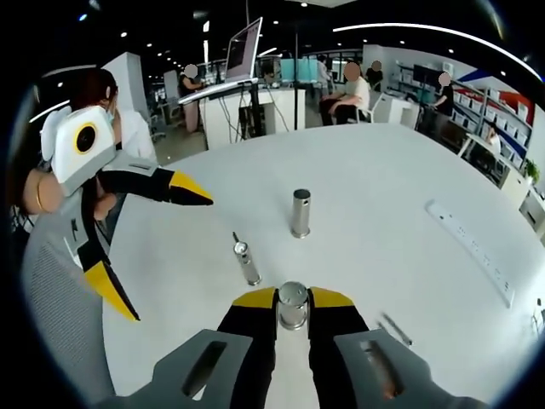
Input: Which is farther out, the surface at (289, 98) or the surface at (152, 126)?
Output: surface at (152, 126)
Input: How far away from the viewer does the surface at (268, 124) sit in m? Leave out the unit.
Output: 2.06
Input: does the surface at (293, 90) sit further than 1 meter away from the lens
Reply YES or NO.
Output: YES.
